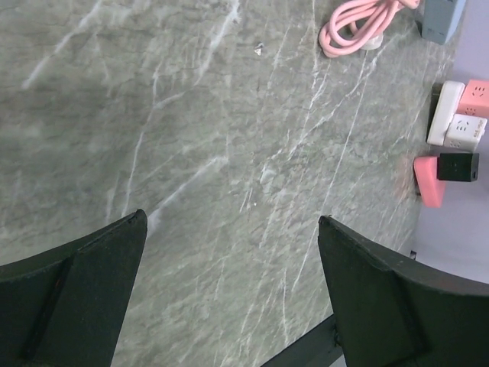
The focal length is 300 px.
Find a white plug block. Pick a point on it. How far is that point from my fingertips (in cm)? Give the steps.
Where the fingertips would meet: pixel (231, 221), depth: about 14.9 cm
White plug block: pixel (452, 89), depth: about 58.3 cm
Ahead = object depth - fingertip depth = 58.3 - 14.9 = 43.4 cm
Right of the fingertips: about 41.8 cm
Down from the fingertips: about -20.6 cm
Straight-line distance = sqrt(ahead^2 + right^2 + down^2) = sqrt(43.4^2 + 41.8^2 + (-20.6)^2) = 63.7 cm
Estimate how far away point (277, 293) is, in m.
0.411
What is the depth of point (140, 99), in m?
0.225
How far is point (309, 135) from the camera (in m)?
0.373
